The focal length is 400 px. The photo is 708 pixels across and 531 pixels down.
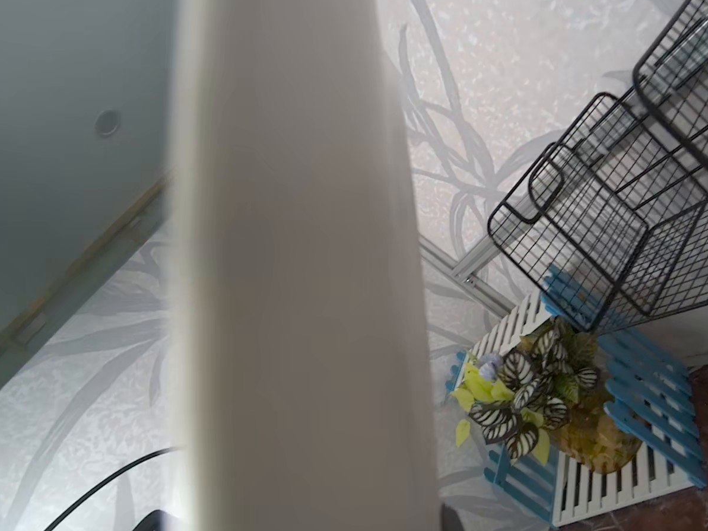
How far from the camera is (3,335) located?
231.0 cm

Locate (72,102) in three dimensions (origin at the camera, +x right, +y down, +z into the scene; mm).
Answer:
(-1139, -621, 1896)

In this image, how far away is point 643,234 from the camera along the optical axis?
43.6 cm

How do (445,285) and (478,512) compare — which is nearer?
(478,512)

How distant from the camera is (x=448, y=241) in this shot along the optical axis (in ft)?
2.76

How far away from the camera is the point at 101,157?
7.188 ft

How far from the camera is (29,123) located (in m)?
1.80

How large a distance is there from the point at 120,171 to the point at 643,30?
247.5cm

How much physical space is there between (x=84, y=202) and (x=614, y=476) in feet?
8.23

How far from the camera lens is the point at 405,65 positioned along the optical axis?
0.59 metres

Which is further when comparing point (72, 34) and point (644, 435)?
point (72, 34)

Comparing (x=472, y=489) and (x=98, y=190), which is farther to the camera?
(x=98, y=190)

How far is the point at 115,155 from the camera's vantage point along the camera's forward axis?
88.48 inches

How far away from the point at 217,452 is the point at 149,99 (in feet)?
8.16

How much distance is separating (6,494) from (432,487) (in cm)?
88.7

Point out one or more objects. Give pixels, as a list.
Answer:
- plate (299,244)

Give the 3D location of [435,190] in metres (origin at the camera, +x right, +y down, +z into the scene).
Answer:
(0.157, -0.131, 0.751)

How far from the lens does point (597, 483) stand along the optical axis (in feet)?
1.99
